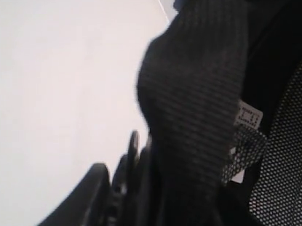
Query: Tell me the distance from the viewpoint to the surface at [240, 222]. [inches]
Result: 3.3 in
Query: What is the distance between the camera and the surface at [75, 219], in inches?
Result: 3.3 in
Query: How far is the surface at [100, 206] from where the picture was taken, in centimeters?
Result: 9.4 cm
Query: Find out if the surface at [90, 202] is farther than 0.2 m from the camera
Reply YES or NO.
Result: NO
